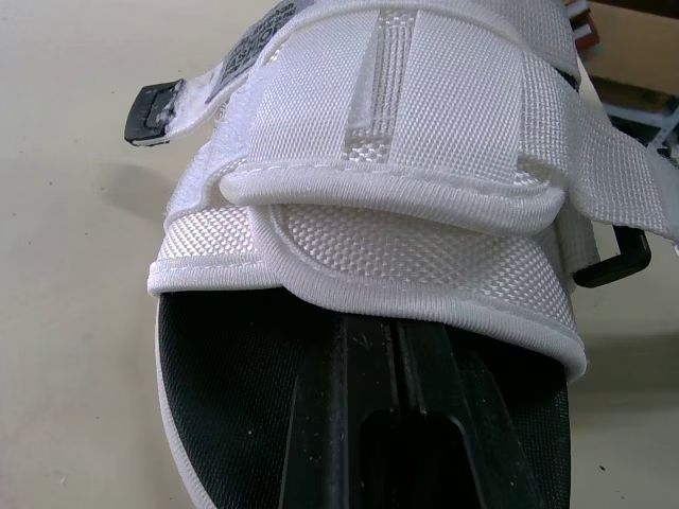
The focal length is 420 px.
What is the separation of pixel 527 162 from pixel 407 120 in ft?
0.073

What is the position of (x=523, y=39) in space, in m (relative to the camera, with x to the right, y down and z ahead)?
(0.038, -0.046, 0.087)

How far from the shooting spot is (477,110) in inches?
2.88

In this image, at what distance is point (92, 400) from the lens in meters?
0.091

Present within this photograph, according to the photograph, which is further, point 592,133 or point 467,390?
point 592,133

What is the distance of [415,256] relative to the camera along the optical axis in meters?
0.070

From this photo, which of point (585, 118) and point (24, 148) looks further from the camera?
point (24, 148)

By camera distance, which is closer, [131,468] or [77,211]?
[131,468]

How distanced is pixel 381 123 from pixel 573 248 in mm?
70

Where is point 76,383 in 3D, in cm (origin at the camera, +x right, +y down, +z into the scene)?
(-6.0, 2.9, 9.3)

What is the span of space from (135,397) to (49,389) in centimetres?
1.9

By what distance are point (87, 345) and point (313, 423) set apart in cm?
7.1

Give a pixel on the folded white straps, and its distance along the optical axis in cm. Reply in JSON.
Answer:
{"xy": [403, 203], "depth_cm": 6.7}

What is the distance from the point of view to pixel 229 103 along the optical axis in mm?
95

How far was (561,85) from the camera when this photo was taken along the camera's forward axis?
0.284 ft

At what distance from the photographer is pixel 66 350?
3.83 inches

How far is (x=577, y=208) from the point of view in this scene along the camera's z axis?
0.084 meters

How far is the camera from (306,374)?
0.063 metres
